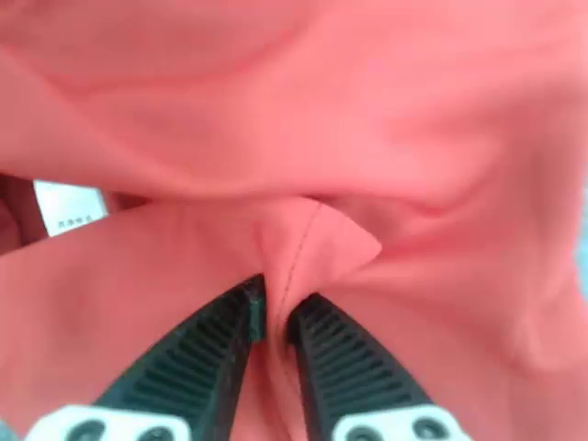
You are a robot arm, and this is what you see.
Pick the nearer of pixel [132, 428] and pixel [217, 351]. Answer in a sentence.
In this photo, of pixel [132, 428] and pixel [217, 351], the one closer to the camera is pixel [132, 428].
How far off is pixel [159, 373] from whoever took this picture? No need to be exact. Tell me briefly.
The distance from the camera to pixel [159, 373] is 9 cm.
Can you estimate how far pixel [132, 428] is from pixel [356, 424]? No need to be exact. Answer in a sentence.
A string stretched from pixel [356, 424] to pixel [132, 428] would measure 4 cm.
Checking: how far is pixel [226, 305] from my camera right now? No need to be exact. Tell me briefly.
The distance from the camera to pixel [226, 305] is 11 cm.
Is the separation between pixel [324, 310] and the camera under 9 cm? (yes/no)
no
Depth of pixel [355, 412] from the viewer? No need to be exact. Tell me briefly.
Pixel [355, 412] has a depth from the camera of 8 cm.
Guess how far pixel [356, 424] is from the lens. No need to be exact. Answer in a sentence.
The estimated depth of pixel [356, 424] from the camera is 7 cm.
